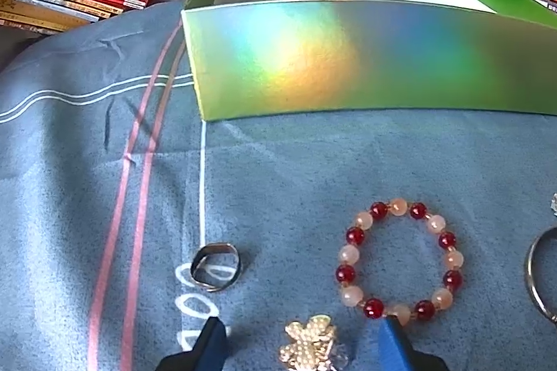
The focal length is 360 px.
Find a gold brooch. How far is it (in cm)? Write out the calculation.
Position in the image: (308, 353)
Edge pixels: (279, 351), (333, 348)
Apparent size = √((333 − 279)² + (351 − 348)²) = 54 px
Physical size ≈ 1.9 cm
Depth = focal length × physical size / apparent size = 360 × 1.9 / 54 = 12.7 cm
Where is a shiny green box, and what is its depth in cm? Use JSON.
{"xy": [308, 30], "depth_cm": 16.7}
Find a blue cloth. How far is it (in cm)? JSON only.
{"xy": [37, 293], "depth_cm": 13.6}
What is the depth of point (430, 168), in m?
0.18
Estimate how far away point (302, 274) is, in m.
0.14
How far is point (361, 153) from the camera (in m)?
0.19
